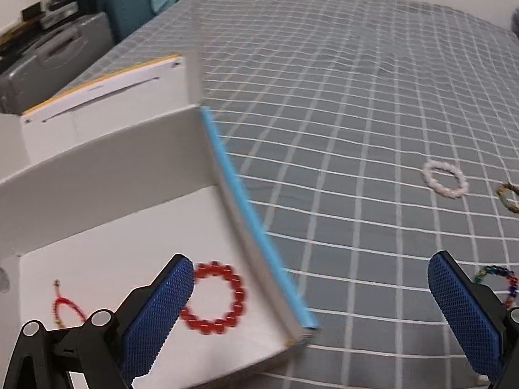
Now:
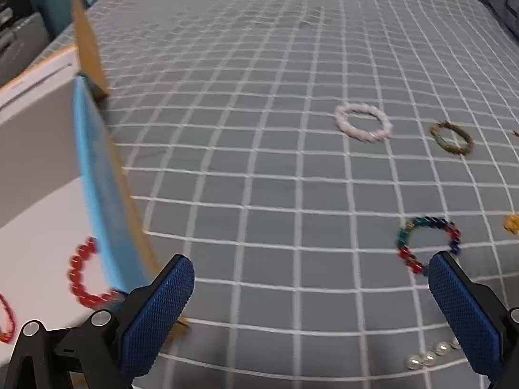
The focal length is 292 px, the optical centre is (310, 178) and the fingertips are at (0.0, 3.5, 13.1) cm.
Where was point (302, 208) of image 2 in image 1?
[403, 253]
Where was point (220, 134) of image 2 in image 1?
[325, 177]
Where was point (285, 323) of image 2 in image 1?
[390, 349]
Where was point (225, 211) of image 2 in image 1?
[337, 251]
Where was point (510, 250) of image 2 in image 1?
out of view
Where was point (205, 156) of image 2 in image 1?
[314, 197]
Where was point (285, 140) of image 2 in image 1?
[384, 190]
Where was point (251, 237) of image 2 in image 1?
[361, 275]
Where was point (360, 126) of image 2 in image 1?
[444, 183]
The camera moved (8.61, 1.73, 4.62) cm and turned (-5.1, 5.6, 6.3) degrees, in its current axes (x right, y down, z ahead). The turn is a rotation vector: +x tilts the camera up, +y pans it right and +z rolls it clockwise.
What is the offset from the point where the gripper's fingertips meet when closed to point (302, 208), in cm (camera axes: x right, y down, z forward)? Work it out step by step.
In image 1: (403, 253)
Lens distortion: too large to triangulate
Estimated depth ~ 27.1 cm
Right of the camera = (x - centre x) * depth / focal length = (302 - 310) * 27.1 / 292 = -0.7 cm
Down from the camera = (y - centre y) * depth / focal length = (208 - 178) * 27.1 / 292 = 2.8 cm
From the fingertips = (right, down, depth) - fingertips = (-0.7, 2.8, 27.1) - (0.0, 3.5, 13.1) = (-0.7, -0.7, 14.0) cm
If I closed now, would that point be between the fingertips? no
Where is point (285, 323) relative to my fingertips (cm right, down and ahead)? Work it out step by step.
In image 1: (390, 349)
Lens distortion: too large to triangulate
Estimated depth ~ 20.4 cm
Right of the camera ~ -1.9 cm
Down from the camera ~ 11.2 cm
From the fingertips = (right, down, depth) - fingertips = (-1.9, 11.2, 20.4) - (0.0, 3.5, 13.1) = (-1.9, 7.7, 7.3) cm
If I closed now, would that point be between the fingertips? no
